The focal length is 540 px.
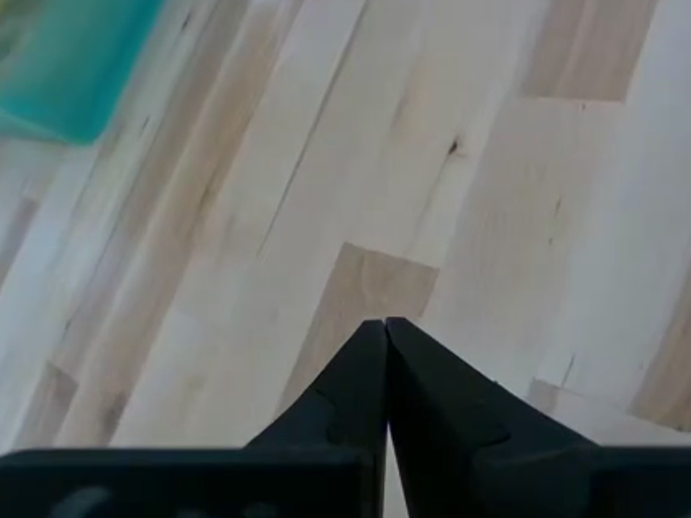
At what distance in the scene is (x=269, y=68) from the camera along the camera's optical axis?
0.290 m

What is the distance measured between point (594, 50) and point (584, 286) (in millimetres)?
91

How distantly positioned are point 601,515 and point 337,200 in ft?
0.675

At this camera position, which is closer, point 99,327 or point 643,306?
point 643,306

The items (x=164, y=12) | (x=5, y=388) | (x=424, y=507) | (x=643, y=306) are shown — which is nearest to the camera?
(x=424, y=507)

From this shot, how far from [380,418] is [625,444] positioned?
0.396ft

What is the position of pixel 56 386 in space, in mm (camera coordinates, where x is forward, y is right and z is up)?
(296, -163, -72)

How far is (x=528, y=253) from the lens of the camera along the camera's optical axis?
0.187 metres

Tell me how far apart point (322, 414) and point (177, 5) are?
0.373 meters

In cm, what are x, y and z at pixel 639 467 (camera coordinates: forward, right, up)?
(3.5, 1.9, -1.4)

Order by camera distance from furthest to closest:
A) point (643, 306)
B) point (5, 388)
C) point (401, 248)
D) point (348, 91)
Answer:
point (5, 388) > point (348, 91) > point (401, 248) > point (643, 306)

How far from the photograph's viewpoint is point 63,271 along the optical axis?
1.079 ft

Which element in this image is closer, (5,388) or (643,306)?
(643,306)

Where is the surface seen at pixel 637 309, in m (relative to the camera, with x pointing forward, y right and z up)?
(0.165, 0.089, -0.015)

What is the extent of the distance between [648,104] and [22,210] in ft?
1.297

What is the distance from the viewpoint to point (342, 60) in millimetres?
264

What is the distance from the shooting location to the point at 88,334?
0.971 feet

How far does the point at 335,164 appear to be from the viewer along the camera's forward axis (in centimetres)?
24.4

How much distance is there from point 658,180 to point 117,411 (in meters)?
0.254

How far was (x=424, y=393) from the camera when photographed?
0.244ft

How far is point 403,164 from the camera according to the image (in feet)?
0.739

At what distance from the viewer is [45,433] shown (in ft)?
0.943

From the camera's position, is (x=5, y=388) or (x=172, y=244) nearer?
(x=172, y=244)
